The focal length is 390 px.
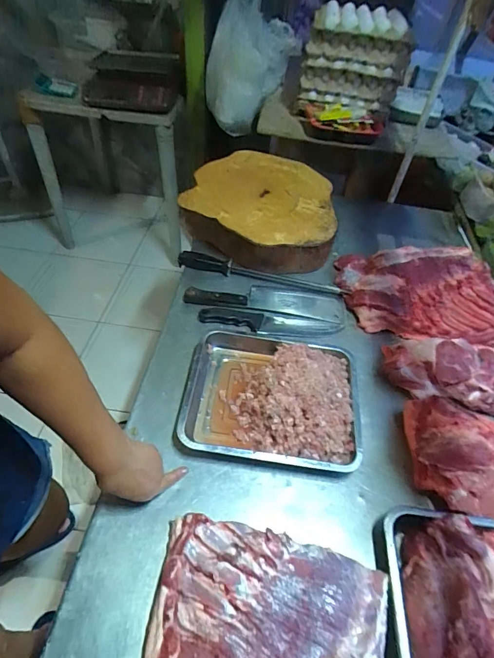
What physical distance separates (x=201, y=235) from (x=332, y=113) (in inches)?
22.88

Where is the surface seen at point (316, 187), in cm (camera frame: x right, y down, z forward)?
(18.4, -37.7, 104.2)

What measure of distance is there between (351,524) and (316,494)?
6.6 centimetres

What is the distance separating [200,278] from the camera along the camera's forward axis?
0.949 metres

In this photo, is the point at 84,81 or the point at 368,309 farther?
the point at 84,81

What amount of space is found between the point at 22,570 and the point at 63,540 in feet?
0.377

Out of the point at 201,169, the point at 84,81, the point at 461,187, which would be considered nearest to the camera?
the point at 201,169

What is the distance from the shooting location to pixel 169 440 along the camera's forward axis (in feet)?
2.172

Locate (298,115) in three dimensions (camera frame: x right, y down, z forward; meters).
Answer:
(0.161, -0.664, 1.219)

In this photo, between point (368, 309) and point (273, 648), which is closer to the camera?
point (273, 648)

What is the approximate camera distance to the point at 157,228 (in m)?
2.136

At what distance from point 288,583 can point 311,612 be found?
0.041 m

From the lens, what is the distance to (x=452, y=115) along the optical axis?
149.2cm

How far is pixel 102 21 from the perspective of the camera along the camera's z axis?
5.474ft

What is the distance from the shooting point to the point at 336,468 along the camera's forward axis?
61.9 centimetres

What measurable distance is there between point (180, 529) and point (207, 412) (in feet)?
0.665

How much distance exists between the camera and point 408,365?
749 millimetres

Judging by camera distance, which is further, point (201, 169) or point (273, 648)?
point (201, 169)

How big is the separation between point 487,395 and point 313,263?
46.6cm

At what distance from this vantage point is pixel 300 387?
0.658 meters

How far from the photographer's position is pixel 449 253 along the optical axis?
3.293 ft

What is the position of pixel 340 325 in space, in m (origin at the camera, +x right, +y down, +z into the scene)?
(0.210, -0.007, 0.877)

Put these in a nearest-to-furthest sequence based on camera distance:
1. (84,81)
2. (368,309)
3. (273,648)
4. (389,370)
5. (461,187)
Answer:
(273,648)
(389,370)
(368,309)
(461,187)
(84,81)
